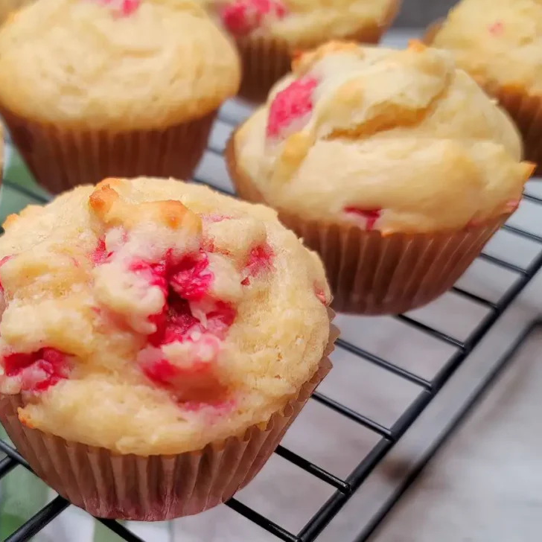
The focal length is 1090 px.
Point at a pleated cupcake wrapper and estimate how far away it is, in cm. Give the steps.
Position in the image: (147, 475)
Endpoints: (28, 459), (266, 459)
Size in the image = 266 - 28 = 238 px
Real size ≈ 4.7 cm
Depth = focal length × real size / size in the image = 1090 × 4.7 / 238 = 21.5 cm
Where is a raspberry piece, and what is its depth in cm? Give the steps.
Position in the image: (38, 368)
Endpoints: (4, 369), (70, 368)
Size in the image = √((70 - 4)² + (369 - 368)²) = 66 px
Real size ≈ 1.2 cm
Depth = focal length × real size / size in the image = 1090 × 1.2 / 66 = 19.8 cm
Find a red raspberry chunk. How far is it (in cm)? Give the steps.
Position in the image: (251, 13)
Endpoints: (222, 21), (284, 4)
Size in the image = √((284 - 222)² + (21 - 4)²) = 64 px
Real size ≈ 2.1 cm
Depth = focal length × real size / size in the image = 1090 × 2.1 / 64 = 35.8 cm
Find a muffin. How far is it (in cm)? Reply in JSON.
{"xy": [146, 343], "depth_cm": 20.1}
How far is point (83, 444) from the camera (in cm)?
20.4
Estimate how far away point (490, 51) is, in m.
0.30
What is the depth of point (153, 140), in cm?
30.5
